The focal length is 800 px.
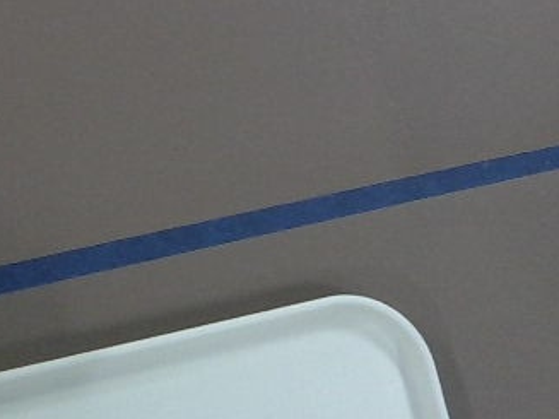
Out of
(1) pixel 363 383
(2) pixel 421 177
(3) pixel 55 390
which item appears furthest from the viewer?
(2) pixel 421 177

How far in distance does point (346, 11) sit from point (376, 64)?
2.5 cm

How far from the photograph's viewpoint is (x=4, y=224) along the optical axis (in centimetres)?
28.3

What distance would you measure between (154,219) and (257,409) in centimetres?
7.7

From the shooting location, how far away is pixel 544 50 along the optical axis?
13.25 inches

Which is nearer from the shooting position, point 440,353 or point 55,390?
point 55,390

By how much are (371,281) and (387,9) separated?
11.3 centimetres

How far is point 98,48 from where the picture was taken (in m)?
0.300

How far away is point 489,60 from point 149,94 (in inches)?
5.62

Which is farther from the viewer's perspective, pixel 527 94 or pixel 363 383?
pixel 527 94

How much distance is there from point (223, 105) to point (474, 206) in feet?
0.355

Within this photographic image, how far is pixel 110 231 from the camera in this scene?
0.951 feet

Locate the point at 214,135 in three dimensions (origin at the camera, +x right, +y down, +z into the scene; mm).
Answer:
(-25, -28, 303)

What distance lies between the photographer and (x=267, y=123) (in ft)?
1.010

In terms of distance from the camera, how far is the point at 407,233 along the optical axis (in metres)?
0.312

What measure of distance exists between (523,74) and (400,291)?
4.27 inches

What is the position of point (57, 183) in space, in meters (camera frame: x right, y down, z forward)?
(-0.080, -0.009, 0.289)

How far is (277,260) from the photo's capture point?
300mm

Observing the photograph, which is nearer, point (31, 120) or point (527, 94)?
point (31, 120)

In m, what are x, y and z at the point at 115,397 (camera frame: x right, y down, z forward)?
(-0.056, 0.064, 0.279)

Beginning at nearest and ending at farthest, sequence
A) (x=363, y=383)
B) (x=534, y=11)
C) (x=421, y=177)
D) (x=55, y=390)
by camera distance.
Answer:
(x=55, y=390) → (x=363, y=383) → (x=421, y=177) → (x=534, y=11)

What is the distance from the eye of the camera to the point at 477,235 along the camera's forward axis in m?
0.317

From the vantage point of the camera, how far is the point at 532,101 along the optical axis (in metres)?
0.331
